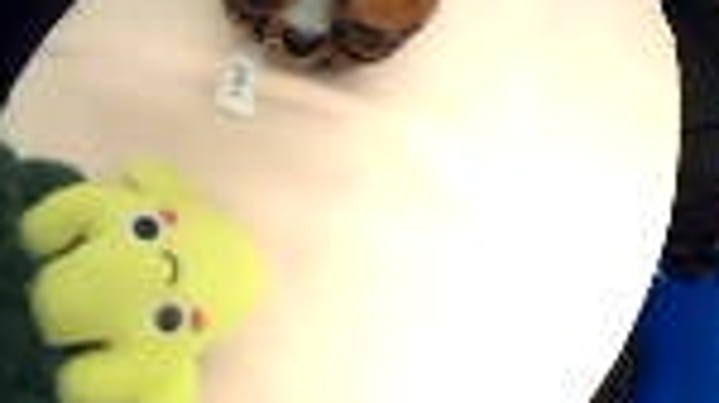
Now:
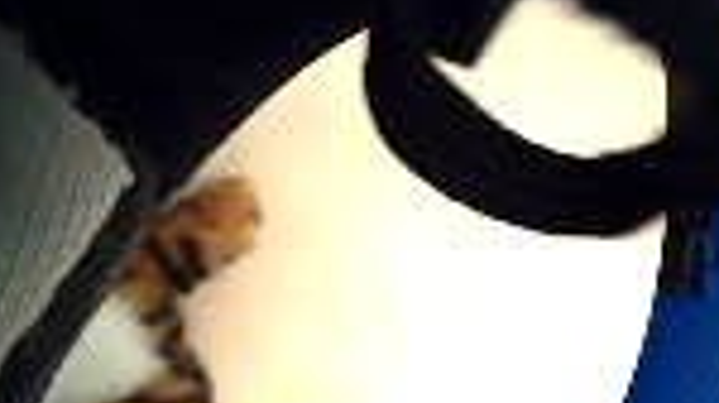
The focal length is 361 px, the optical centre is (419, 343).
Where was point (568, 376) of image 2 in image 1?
[603, 214]
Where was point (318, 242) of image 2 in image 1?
[452, 49]
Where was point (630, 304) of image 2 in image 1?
[647, 194]
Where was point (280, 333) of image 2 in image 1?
[420, 80]
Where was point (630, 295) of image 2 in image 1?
[647, 187]
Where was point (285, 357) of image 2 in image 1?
[420, 93]
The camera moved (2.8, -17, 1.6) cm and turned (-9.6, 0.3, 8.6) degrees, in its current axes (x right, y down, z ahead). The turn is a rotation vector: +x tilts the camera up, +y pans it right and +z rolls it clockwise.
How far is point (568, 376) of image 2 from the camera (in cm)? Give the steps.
Match in image 1: (603, 214)
Lens distortion: too large to triangulate
Depth ≈ 20.1 cm
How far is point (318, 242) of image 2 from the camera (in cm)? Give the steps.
Match in image 1: (452, 49)
Lens distortion: too large to triangulate
Depth ≈ 13.3 cm
